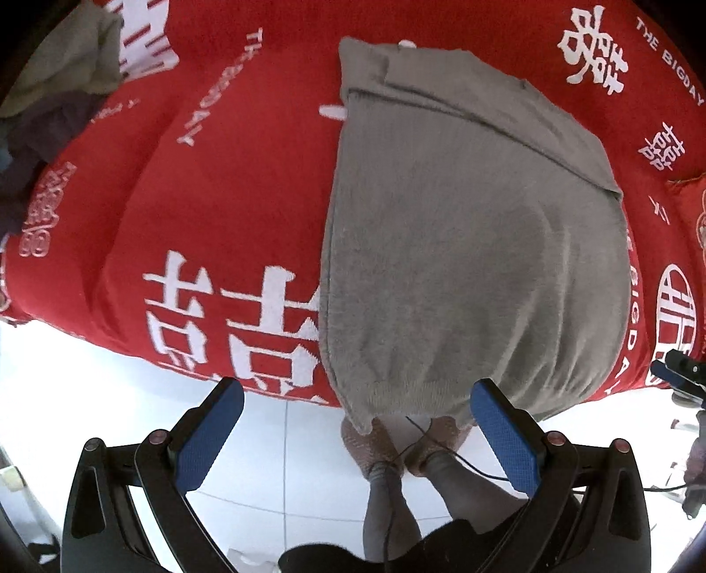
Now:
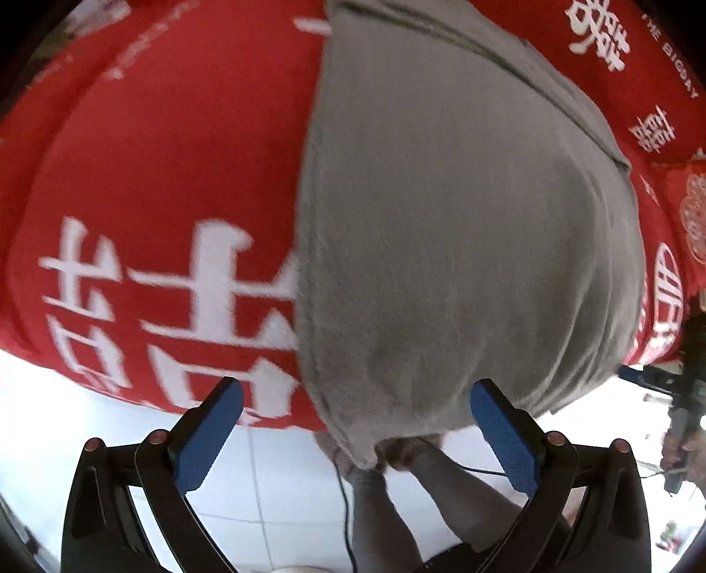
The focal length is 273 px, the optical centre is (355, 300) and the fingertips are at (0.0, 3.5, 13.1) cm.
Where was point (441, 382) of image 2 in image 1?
[410, 364]
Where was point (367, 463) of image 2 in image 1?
[363, 430]
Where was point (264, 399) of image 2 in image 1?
[298, 372]
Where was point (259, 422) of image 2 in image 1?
[293, 391]
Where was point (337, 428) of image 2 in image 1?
[341, 395]
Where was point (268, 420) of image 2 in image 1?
[299, 389]
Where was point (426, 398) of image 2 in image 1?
[402, 373]
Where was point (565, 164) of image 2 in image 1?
[527, 208]
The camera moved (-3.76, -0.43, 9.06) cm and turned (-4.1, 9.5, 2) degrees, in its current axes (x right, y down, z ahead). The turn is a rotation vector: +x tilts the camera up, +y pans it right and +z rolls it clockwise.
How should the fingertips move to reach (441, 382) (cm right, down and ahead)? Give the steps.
Same point in image 1: (410, 364)
Lens distortion: small
With the camera's turn undone = (410, 364) rotated by (4.1, -9.5, -2) degrees = (365, 342)
Shift in x = 365 - 441 = -76 px
Pixels from centre = 365 - 355 = 10 px
Depth = (focal length * move right - pixels from centre * move ahead) / shift = (273 * (-3.76) - 10 * 9.06) / (-76) = (-1026.48 - 90.6) / (-76) = -1117.08 / (-76) = 14.7 cm
Right of the camera ~ 5.0 cm
Down from the camera ~ 4.7 cm
From the fingertips = (right, down, depth) - fingertips = (5.0, 4.7, 14.7) - (0.0, 3.5, 13.1) = (5.0, 1.2, 1.6) cm
Between the fingers? no
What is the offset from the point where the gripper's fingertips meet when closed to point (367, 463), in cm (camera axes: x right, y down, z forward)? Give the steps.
Same point in image 1: (363, 430)
Lens distortion: too large to triangulate
Estimated depth ~ 16.9 cm
Right of the camera ~ 0.8 cm
Down from the camera ~ 11.6 cm
From the fingertips = (right, down, depth) - fingertips = (0.8, 11.6, 16.9) - (0.0, 3.5, 13.1) = (0.8, 8.1, 3.8) cm
Between the fingers? no
